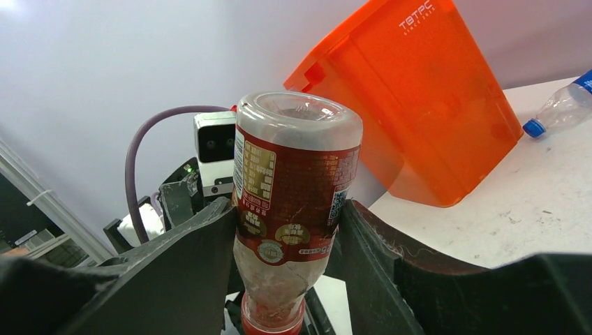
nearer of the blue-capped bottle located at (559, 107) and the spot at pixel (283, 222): the spot at pixel (283, 222)
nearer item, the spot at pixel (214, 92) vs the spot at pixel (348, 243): the spot at pixel (348, 243)
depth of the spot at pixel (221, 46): 72.4 centimeters
